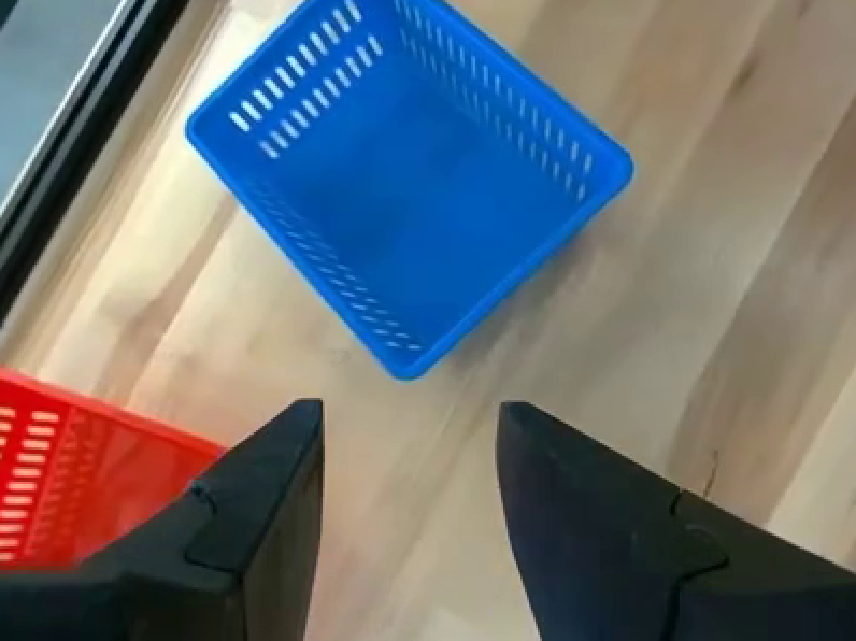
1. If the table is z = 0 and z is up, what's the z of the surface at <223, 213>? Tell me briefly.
It's 0.0 centimetres up.
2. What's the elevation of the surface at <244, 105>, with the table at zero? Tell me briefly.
Its height is 4.5 centimetres.
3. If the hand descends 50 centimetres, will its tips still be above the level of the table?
no
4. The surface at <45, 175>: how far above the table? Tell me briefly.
Its height is 1.5 centimetres.
